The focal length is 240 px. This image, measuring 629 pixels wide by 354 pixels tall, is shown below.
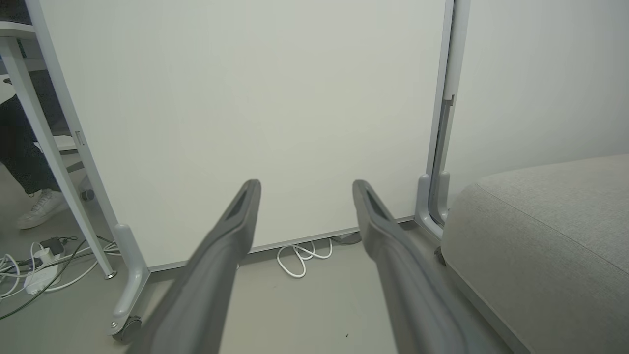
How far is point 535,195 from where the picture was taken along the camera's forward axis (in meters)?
0.457

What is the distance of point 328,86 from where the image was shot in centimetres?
65.2

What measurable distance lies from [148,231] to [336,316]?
0.584 meters

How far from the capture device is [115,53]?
0.519 m

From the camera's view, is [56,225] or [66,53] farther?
[56,225]

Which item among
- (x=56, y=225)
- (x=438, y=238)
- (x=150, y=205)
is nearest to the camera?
(x=150, y=205)

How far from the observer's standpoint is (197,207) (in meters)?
0.694

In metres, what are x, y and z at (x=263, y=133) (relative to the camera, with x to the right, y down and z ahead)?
(-0.140, -0.099, 0.660)

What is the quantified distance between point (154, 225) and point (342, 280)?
0.583 meters

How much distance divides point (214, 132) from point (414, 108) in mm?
584

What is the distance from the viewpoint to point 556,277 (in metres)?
0.361

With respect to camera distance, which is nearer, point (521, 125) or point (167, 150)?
point (167, 150)

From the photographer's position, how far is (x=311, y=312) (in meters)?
0.645

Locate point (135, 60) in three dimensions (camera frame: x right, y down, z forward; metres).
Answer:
(-0.410, -0.251, 0.533)

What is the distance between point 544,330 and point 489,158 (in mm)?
640

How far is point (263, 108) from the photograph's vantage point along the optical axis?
0.636 metres

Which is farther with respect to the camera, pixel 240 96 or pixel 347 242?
pixel 347 242

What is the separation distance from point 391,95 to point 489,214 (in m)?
0.398

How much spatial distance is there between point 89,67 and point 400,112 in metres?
0.800

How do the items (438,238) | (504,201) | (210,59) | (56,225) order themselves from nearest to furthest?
(504,201), (210,59), (438,238), (56,225)

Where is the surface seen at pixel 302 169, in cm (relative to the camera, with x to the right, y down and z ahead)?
(-3.7, 0.0, 72.5)

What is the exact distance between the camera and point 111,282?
78.4cm

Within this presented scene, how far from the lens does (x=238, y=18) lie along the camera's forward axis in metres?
0.550
